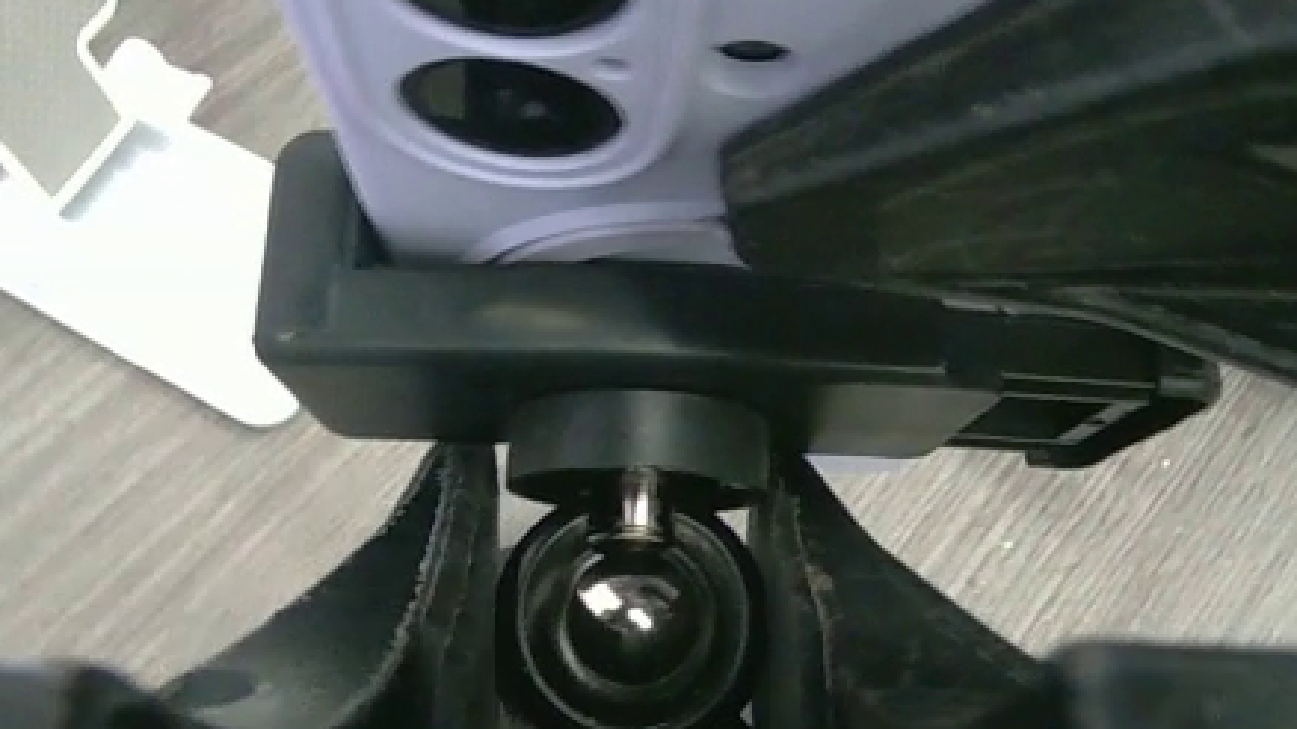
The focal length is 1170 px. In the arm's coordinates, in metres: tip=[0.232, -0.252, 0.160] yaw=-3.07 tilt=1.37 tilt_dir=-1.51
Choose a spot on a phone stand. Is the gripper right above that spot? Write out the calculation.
Phone stand: pixel (718, 339)
Going straight down, the gripper lands at: (633, 471)
Error right in the picture ≈ 0.005 m
Error up in the picture ≈ -0.006 m (measured in the arm's xy plane; from this camera angle, the point appears above the landing spot)
Picture right, in the arm's axes = (cos(yaw), sin(yaw)) = (cos(-3.07), sin(-3.07)) = (-0.997, -0.072)
Picture up, in the arm's axes = (-sin(yaw), cos(yaw)) = (0.072, -0.997)
Move = error right × picture right + error up × picture up = 0.005 × (-0.997, -0.072) + (-0.006) × (0.072, -0.997) = (-0.005, 0.006) m
New position = tip + move = (0.232, -0.252) + (-0.005, 0.006) = (0.227, -0.246) m
Distance to move = √((-0.005)² + 0.006²) = 0.008 m
Lined up (within 0.02 m)? 0.008 < 0.02, so yes
